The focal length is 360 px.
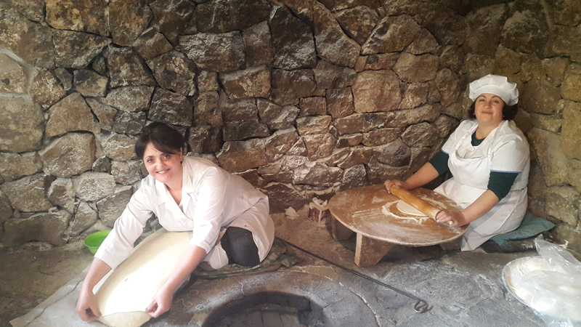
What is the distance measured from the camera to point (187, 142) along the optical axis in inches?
104

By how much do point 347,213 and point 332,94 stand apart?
962mm

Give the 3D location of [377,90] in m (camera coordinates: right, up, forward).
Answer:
(0.70, 0.59, 2.88)

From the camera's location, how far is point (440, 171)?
9.38ft

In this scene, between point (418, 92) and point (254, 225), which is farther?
point (418, 92)

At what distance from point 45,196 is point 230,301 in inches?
64.4

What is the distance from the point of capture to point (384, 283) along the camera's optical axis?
229cm

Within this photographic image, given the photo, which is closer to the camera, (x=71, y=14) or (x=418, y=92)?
(x=71, y=14)

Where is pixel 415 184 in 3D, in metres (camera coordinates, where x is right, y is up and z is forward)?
(1.01, -0.17, 2.87)

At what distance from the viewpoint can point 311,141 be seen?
2920 millimetres

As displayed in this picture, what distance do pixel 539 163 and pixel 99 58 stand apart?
326cm

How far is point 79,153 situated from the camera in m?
2.56

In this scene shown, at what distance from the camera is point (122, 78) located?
240 centimetres

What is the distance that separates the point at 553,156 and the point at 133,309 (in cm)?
298

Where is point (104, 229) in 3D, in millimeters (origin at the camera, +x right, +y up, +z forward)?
(-1455, -515, 2795)

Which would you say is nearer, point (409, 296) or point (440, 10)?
point (409, 296)

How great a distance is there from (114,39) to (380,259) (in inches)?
91.7

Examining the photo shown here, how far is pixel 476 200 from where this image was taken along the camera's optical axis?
237cm

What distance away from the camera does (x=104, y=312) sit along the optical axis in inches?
75.5

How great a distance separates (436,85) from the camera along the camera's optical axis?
2.99 meters

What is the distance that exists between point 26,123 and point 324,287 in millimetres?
2263
